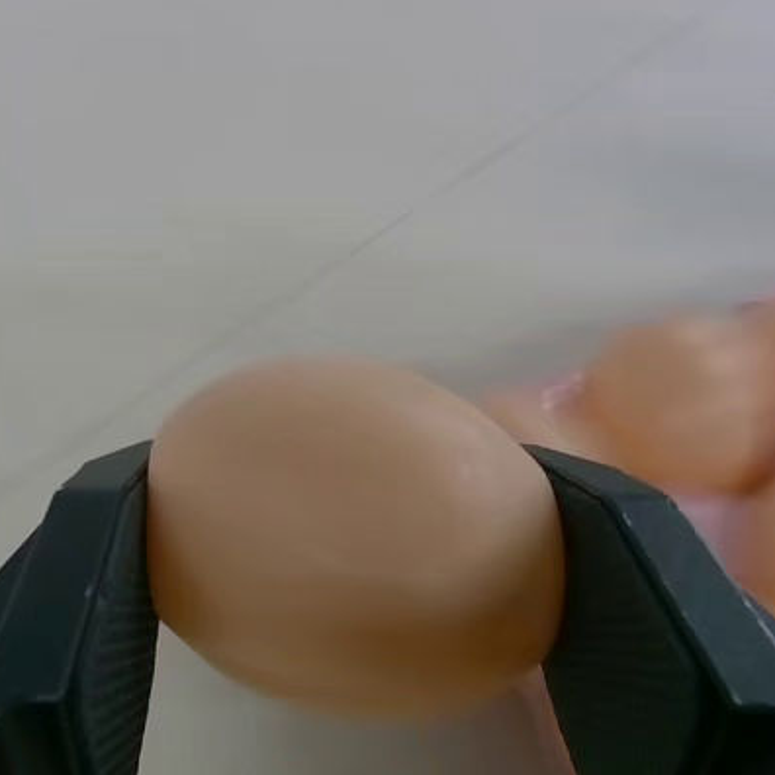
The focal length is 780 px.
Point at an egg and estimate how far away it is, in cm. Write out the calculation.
Pixel: (355, 535)
Edge pixels: (147, 538), (558, 538)
Apparent size = 558 - 147 = 411 px
Physical size ≈ 4.3 cm
Distance from the camera = focal length * physical size / apparent size = 780 * 4.3 / 411 = 8.2 cm
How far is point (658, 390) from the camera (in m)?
0.141
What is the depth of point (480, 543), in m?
0.076
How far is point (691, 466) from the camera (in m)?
0.141
